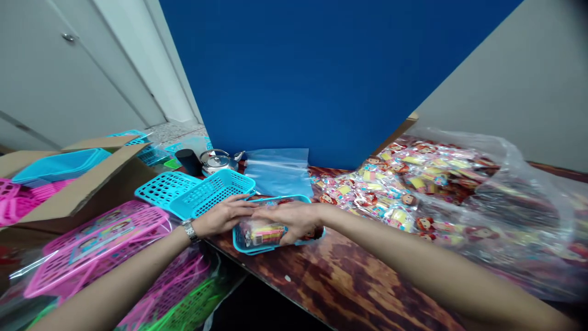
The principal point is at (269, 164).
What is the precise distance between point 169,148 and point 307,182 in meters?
0.64

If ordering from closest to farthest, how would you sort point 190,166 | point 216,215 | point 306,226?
point 306,226 < point 216,215 < point 190,166

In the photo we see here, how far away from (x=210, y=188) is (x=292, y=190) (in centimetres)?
27.6

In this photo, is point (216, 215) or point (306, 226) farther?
point (216, 215)

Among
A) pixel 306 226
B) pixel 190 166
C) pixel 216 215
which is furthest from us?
pixel 190 166

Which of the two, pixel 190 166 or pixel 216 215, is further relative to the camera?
pixel 190 166

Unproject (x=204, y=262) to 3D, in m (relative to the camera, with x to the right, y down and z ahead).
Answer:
(-0.190, 0.378, 0.421)

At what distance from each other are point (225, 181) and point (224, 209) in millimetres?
226

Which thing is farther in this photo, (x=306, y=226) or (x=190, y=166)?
(x=190, y=166)

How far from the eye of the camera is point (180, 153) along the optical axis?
1.558 feet

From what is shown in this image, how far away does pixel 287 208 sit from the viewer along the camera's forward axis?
0.27 m

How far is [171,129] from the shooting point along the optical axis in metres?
1.90

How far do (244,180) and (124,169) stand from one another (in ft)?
2.10

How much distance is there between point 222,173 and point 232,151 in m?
0.14

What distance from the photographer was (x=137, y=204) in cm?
46.3

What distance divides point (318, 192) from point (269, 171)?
0.682ft

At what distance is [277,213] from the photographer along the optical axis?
26.9 cm

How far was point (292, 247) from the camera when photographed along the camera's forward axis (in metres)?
0.38

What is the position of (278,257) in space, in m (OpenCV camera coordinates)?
(0.021, 0.303, 0.356)

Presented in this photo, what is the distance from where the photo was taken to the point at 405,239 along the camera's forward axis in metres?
0.18

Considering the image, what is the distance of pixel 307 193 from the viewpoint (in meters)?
0.51

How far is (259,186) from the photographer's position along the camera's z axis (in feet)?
1.74

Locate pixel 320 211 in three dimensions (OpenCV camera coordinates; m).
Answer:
(0.084, 0.102, 0.236)
